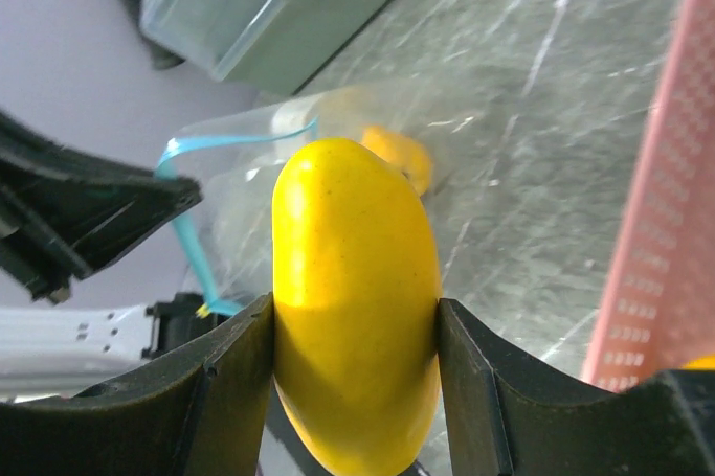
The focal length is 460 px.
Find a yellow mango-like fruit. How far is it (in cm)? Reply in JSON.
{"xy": [356, 303], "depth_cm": 12.3}
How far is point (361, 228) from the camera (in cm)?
12.3
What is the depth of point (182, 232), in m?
0.32
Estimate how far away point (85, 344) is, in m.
0.48
